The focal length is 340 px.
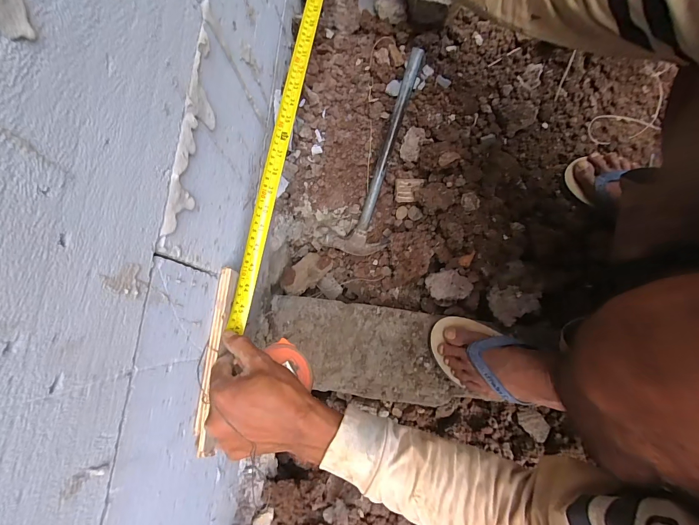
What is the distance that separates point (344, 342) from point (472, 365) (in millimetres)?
209

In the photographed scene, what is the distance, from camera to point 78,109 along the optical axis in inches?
7.36

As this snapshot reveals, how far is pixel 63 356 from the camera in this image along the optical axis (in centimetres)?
19.0

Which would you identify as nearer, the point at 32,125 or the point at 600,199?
the point at 32,125

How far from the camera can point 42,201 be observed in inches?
6.68

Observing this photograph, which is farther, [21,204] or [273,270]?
[273,270]

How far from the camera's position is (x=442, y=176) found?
0.580 meters

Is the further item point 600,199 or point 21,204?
point 600,199

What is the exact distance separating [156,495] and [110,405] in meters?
0.118

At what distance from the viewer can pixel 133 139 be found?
233 millimetres

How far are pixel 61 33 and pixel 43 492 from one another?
0.802 ft

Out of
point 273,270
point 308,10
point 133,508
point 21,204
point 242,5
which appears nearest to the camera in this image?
point 21,204

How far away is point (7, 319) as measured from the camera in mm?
158

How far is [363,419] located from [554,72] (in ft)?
2.203

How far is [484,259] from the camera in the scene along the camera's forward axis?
0.585 metres

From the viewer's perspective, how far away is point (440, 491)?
304mm

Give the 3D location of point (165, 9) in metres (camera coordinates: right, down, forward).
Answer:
(-0.140, -0.192, 0.255)

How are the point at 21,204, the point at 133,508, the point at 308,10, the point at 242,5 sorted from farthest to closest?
1. the point at 308,10
2. the point at 242,5
3. the point at 133,508
4. the point at 21,204

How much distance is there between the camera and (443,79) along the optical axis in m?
0.585

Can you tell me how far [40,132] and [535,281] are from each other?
0.617 m

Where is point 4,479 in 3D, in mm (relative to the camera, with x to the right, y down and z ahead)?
(-165, 104, 161)

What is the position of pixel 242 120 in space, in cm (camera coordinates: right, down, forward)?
(-13.3, -17.6, 41.8)

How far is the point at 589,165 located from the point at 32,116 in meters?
0.753
